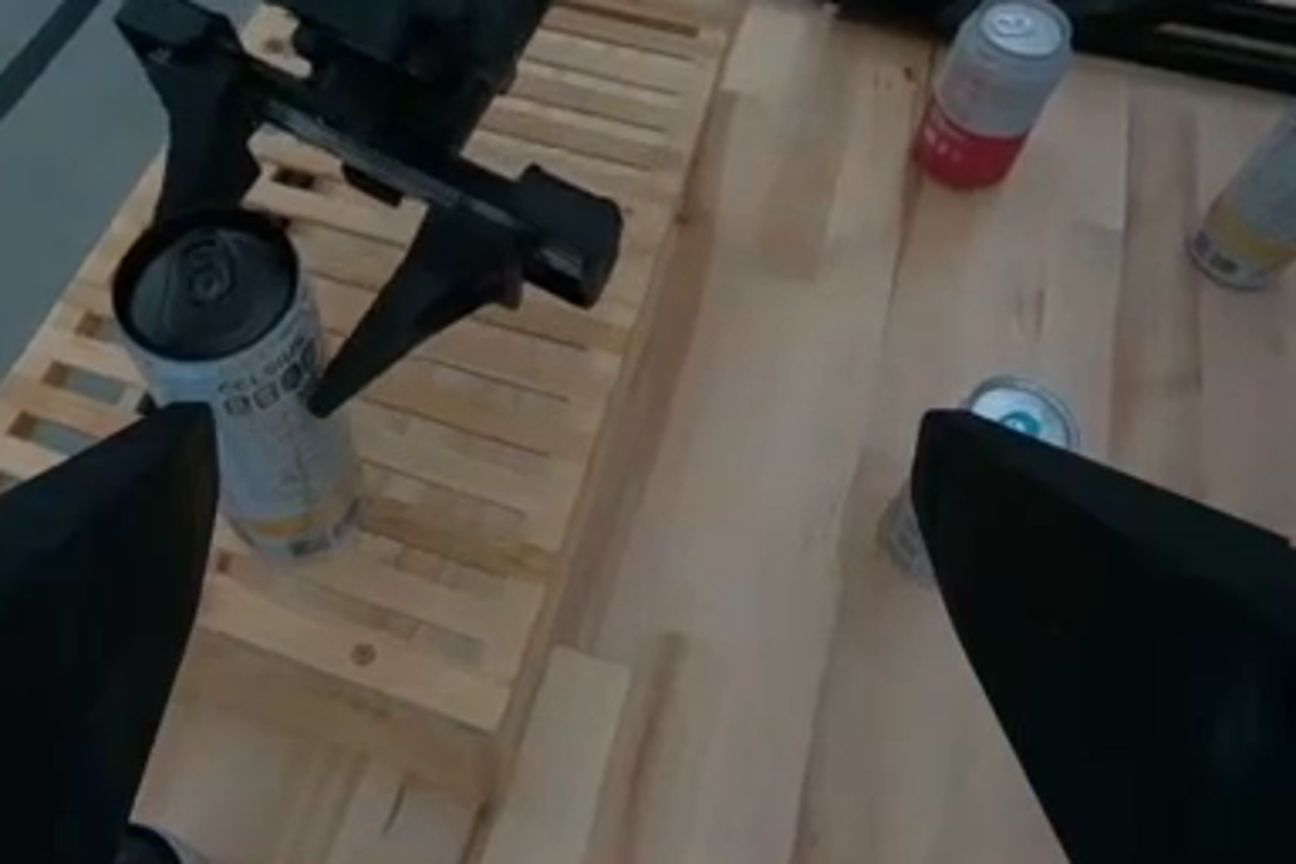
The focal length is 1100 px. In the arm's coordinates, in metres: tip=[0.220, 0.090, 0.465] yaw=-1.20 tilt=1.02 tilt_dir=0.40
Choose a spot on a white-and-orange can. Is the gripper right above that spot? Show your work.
White-and-orange can: pixel (234, 352)
Where the gripper would land: below the picture
Gap right in the picture ≈ -0.089 m
Gap up in the picture ≈ 0.121 m
Picture right, in the arm's axes = (cos(yaw), sin(yaw)) = (cos(-1.20), sin(-1.20)) = (0.362, -0.932)
Picture up, in the arm's axes = (-sin(yaw), cos(yaw)) = (0.932, 0.362)
Move = gap right × picture right + gap up × picture up = -0.089 × (0.362, -0.932) + 0.121 × (0.932, 0.362) = (0.081, 0.127) m
Goal = tip + move = (0.220, 0.090) + (0.081, 0.127) = (0.301, 0.217) m
Length of the move = √(0.081² + 0.127²) = 0.151 m
Lined up (within 0.02 m)? 0.151 ≥ 0.02, so no
